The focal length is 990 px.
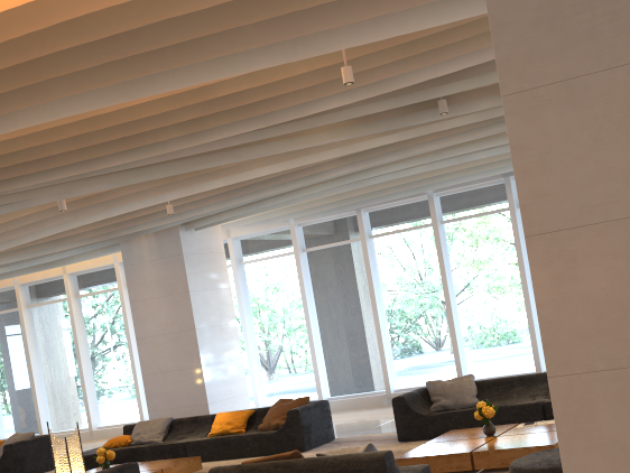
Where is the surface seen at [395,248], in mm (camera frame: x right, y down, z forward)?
(1417, 213, 17551)

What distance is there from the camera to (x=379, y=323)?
17.5 metres

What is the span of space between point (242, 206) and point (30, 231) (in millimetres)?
3132

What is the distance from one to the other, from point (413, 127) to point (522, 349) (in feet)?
21.9

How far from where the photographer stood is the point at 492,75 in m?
8.95

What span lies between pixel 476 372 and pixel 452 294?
1412mm

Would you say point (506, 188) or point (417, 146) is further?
point (506, 188)

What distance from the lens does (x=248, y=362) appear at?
18.7m

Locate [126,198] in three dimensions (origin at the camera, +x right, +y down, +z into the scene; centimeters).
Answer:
(-245, -48, 1312)

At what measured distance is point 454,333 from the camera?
16.8 metres

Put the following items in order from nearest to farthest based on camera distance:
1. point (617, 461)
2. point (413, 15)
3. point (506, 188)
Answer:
point (617, 461), point (413, 15), point (506, 188)

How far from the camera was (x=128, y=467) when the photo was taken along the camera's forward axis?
9.62 meters

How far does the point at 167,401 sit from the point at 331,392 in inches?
125

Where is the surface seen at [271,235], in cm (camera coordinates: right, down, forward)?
(-80, 0, 1875)

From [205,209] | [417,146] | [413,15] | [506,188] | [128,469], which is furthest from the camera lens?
[506,188]

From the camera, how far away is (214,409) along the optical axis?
53.7 feet

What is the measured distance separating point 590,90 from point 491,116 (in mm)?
6550

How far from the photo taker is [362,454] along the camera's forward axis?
7621 millimetres

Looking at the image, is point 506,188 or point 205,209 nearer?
point 205,209

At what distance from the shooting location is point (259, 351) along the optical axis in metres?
18.9

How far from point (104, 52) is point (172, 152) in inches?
120

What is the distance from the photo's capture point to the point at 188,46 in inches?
281

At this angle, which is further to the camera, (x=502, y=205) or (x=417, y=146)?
(x=502, y=205)
